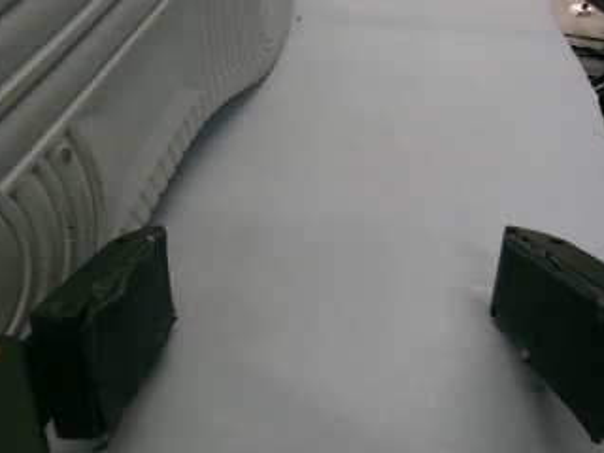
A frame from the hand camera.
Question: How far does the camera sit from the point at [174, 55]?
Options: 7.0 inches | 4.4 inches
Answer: 4.4 inches

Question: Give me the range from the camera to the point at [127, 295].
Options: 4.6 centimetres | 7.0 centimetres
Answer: 7.0 centimetres

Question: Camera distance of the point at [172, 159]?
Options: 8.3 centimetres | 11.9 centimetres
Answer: 11.9 centimetres

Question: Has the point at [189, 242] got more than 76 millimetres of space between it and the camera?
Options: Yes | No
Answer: Yes

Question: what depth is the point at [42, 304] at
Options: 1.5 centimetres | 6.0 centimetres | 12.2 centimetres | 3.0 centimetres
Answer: 6.0 centimetres

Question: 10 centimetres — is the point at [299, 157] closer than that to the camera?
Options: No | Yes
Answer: No

